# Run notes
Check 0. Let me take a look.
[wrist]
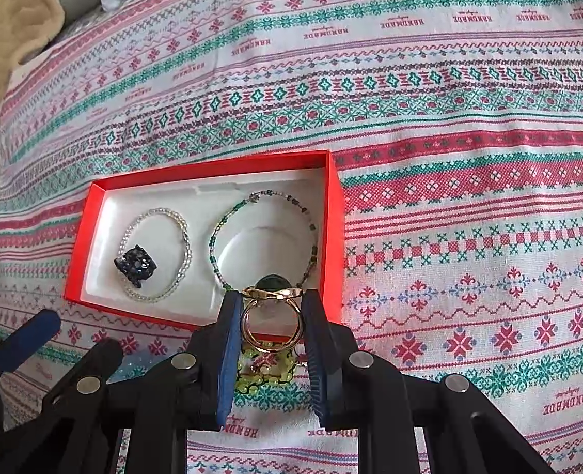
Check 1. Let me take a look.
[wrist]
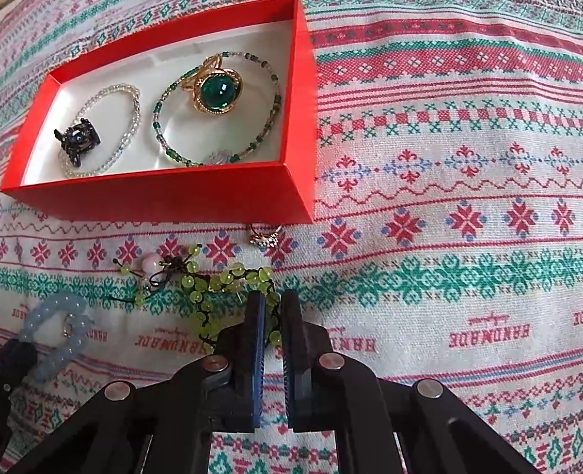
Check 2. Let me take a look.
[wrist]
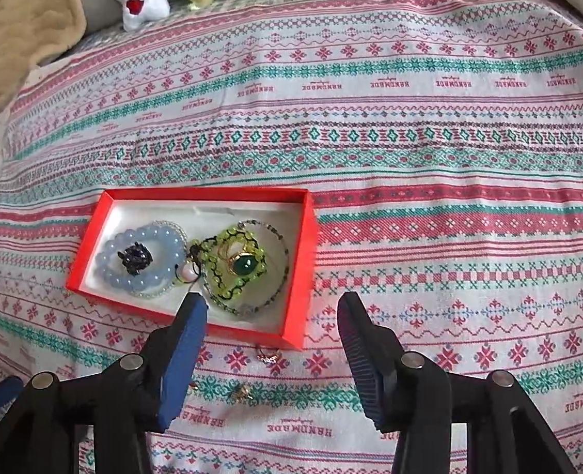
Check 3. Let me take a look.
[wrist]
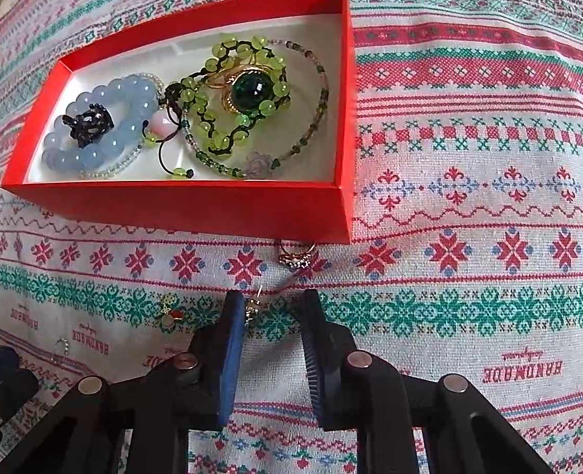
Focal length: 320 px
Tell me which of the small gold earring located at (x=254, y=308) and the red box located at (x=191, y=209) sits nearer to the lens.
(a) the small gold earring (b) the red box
(b)
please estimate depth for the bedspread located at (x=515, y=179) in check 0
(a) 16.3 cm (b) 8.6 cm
(a)
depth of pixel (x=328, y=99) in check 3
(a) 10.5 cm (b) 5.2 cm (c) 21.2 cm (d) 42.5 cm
(a)
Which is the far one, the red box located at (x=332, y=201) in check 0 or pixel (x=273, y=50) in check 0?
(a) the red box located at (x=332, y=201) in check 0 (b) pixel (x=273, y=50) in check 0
(b)
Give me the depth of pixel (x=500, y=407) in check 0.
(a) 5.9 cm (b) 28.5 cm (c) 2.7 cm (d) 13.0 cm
(d)
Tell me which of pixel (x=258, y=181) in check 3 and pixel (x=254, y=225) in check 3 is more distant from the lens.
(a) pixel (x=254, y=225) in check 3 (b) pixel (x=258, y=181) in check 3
(a)
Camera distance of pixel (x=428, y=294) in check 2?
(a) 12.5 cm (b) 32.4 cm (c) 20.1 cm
(c)
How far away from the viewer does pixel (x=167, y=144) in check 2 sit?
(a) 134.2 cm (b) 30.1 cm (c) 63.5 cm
(b)
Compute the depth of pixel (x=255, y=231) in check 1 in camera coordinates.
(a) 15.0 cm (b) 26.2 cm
(a)
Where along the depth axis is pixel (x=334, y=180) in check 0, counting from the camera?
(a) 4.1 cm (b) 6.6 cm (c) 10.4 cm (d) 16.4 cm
(d)
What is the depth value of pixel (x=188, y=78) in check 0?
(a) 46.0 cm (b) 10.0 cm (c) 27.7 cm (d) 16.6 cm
(c)
